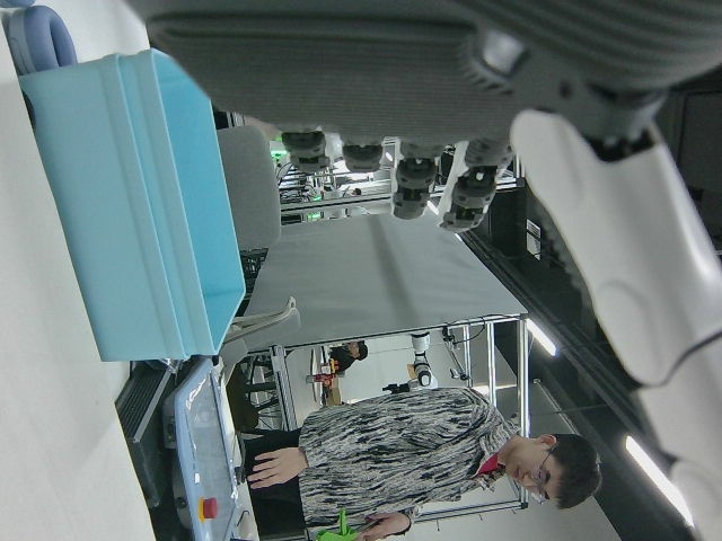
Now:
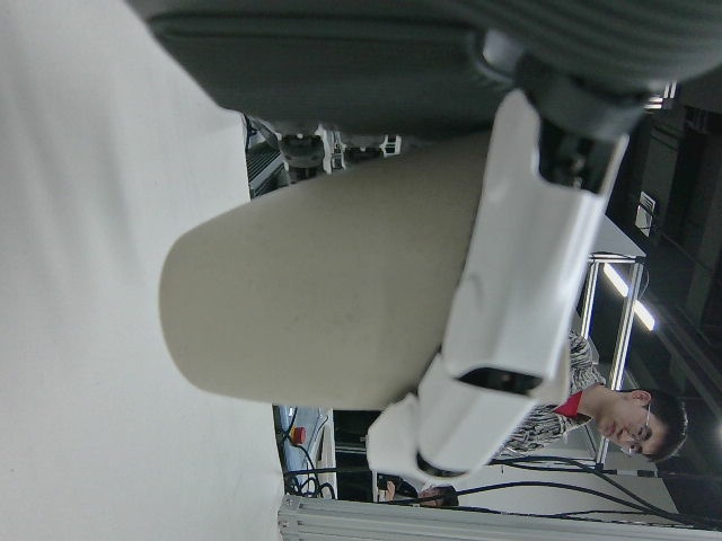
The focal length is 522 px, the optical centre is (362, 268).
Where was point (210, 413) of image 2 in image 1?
out of view
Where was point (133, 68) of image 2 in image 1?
out of view
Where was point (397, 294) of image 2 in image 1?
out of view
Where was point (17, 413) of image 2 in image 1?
out of view
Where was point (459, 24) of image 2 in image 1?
on the gripper
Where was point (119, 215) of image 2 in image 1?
out of view
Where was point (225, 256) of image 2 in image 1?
out of view
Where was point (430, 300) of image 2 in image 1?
out of view
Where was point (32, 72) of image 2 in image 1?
out of view
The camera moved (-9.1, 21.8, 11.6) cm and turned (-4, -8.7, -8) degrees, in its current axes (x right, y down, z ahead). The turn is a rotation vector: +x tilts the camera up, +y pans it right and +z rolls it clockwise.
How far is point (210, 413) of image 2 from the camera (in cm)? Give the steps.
Match in image 1: out of view, so can't triangulate
Depth by eye ≈ 46.1 cm
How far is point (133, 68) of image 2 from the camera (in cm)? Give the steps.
Match in image 1: out of view, so can't triangulate
Depth by eye ≈ 32.9 cm
